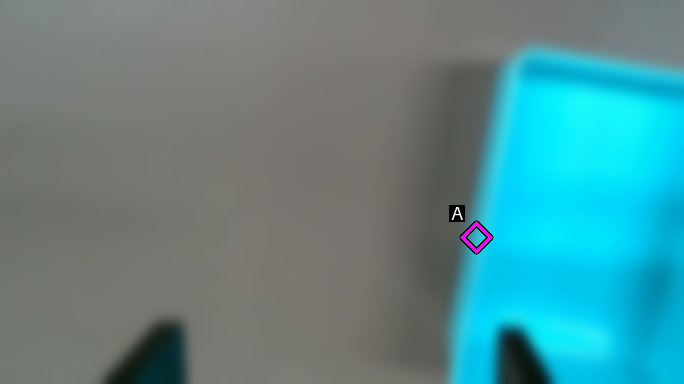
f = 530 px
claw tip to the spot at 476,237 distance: 30.3 centimeters.
